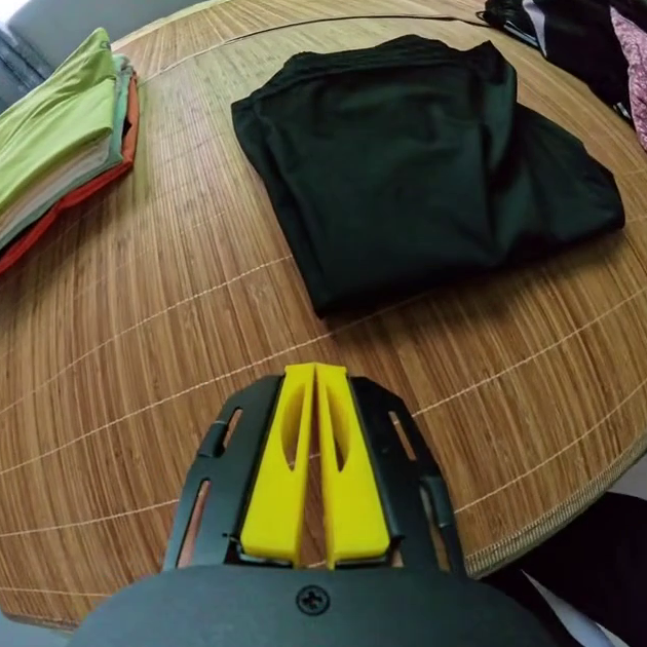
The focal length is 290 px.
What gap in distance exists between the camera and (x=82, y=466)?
170 millimetres

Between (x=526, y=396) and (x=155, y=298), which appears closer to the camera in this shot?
(x=526, y=396)

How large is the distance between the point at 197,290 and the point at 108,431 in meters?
0.133

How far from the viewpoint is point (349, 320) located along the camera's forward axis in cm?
19.0

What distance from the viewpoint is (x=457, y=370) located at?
6.80 inches

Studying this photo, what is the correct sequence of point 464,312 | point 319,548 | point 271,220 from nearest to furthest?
1. point 319,548
2. point 464,312
3. point 271,220

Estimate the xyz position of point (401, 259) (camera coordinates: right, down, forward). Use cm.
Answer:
(5.2, -4.4, 19.3)

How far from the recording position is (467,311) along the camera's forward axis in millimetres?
185

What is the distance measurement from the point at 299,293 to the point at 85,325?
20.1 centimetres

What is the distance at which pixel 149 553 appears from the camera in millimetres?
144

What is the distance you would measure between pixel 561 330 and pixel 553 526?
0.141m

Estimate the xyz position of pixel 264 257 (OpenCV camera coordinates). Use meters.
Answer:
(-0.043, -0.050, 0.212)

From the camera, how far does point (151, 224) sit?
0.240 m

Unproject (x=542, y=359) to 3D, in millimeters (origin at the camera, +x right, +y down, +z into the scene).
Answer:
(154, 19, 169)

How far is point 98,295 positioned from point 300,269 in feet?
0.634

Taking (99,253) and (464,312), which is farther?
(99,253)

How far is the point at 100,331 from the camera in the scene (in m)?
0.209

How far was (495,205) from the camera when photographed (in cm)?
20.3

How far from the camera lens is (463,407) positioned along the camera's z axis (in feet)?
0.540

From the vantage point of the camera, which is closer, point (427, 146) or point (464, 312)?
point (464, 312)

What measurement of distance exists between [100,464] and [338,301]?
0.732ft

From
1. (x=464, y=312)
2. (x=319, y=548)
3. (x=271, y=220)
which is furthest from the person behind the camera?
(x=271, y=220)

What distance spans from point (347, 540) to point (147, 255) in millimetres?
263
